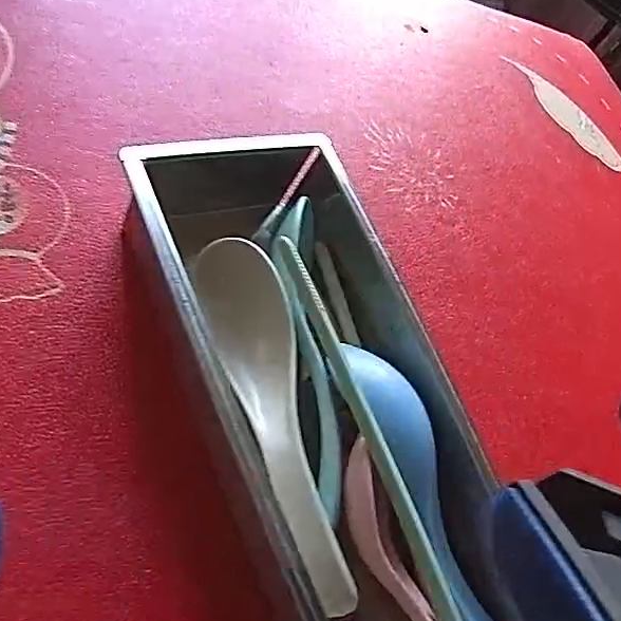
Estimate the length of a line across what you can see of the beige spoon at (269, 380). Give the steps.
True size ≈ 15.1 cm
Edges: (222, 238), (347, 614)
Apparent size = √((347 - 222)² + (614 - 238)²) = 396 px
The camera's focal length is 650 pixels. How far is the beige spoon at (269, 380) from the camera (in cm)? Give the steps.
Distance from the camera = focal length × true size / apparent size = 650 × 15.1 / 396 = 24.8 cm
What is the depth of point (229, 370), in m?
0.25
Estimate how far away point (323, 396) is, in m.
0.24
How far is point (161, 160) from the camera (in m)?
0.25
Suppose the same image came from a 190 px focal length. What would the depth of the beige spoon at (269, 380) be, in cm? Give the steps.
Distance from the camera = focal length × true size / apparent size = 190 × 15.1 / 396 = 7.2 cm
